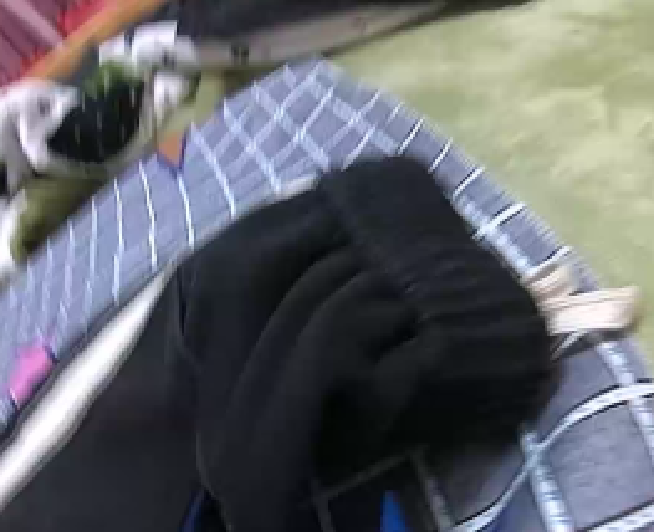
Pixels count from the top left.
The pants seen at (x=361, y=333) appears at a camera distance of 13.4 cm.
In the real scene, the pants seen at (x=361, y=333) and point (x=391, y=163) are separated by 10.2 cm, point to point.
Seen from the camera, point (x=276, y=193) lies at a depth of 36.9 cm.
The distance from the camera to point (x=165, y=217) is 44.3 cm.
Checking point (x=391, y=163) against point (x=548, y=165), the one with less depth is point (x=391, y=163).
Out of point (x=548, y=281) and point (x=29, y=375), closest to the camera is point (x=548, y=281).
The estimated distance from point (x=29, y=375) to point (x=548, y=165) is 46.4 cm.
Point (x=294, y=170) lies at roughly 38.0 cm from the camera.
